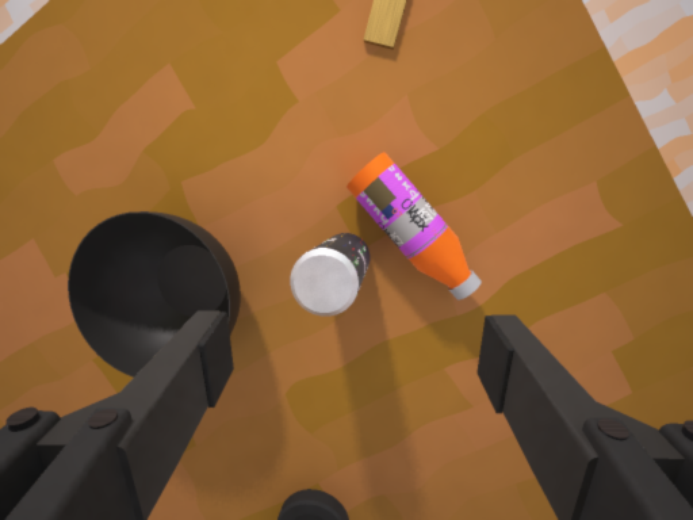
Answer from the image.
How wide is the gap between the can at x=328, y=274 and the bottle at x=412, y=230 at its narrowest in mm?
25 mm.
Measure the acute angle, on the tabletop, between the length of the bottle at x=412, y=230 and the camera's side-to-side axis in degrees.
48 deg.
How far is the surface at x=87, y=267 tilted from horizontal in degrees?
82 deg.
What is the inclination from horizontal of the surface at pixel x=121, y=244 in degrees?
64 deg.
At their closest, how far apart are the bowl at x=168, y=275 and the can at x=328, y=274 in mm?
74 mm.
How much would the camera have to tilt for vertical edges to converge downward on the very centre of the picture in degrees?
12 deg.
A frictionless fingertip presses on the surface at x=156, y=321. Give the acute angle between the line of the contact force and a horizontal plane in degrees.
42 deg.
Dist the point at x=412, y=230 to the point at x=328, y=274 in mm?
109 mm.
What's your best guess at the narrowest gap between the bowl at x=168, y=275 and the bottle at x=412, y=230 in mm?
135 mm.
